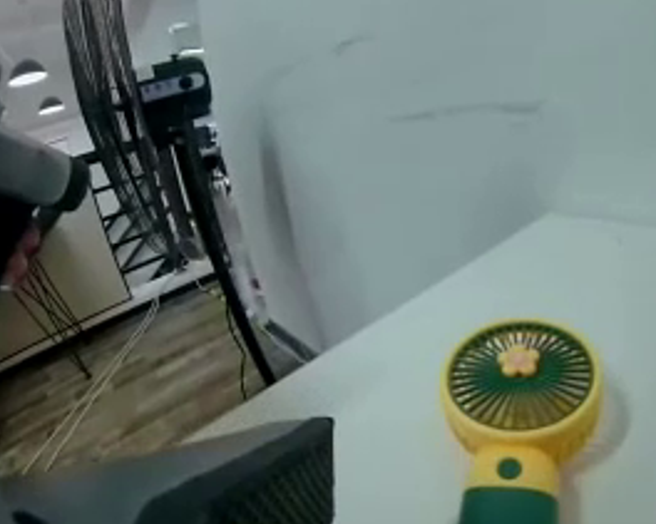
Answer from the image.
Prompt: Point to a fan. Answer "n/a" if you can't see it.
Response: x=510, y=483

